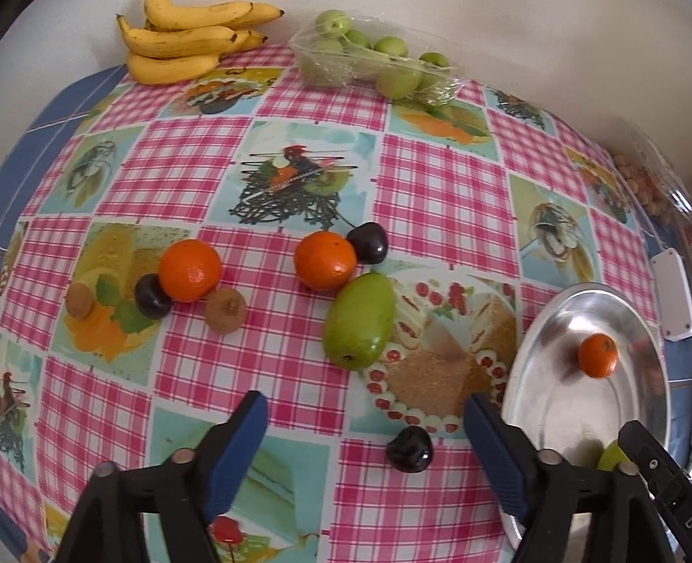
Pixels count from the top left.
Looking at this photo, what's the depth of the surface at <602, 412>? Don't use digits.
One hundred sixty-eight millimetres

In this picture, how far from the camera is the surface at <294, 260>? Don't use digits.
One hundred seventy-one millimetres

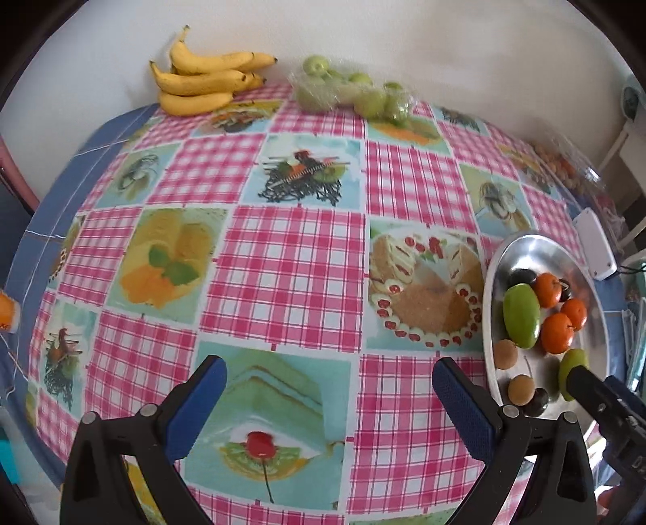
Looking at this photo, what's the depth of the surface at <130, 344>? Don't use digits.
One hundred fifty-five millimetres

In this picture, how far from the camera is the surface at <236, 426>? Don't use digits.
One hundred forty millimetres

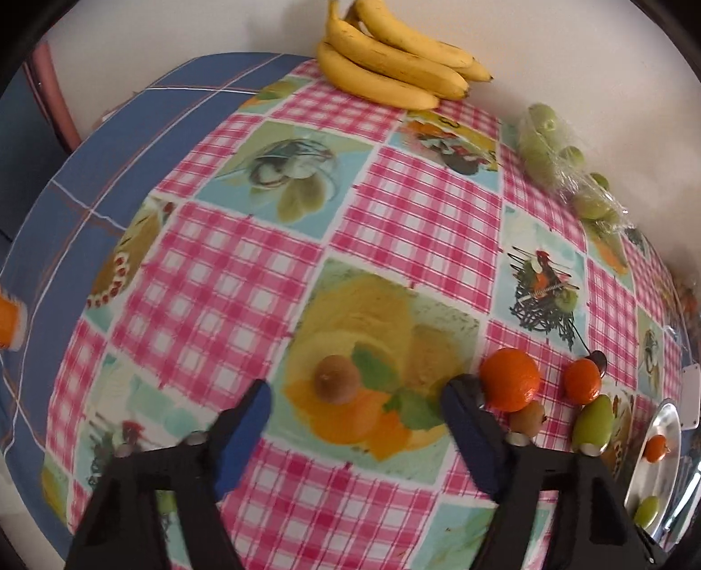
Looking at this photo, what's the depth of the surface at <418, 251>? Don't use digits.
One hundred eighty-seven millimetres

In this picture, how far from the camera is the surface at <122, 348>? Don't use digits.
One hundred thirty-five millimetres

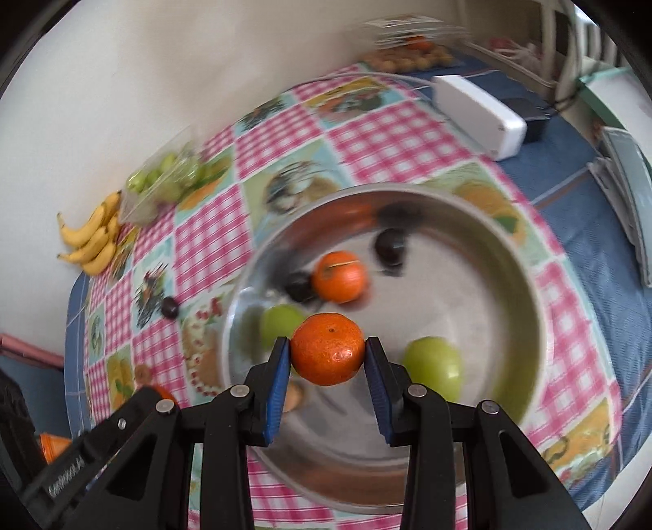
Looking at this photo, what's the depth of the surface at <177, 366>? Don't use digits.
Two hundred twenty-nine millimetres

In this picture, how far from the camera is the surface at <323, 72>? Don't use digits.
Three hundred twenty-six millimetres

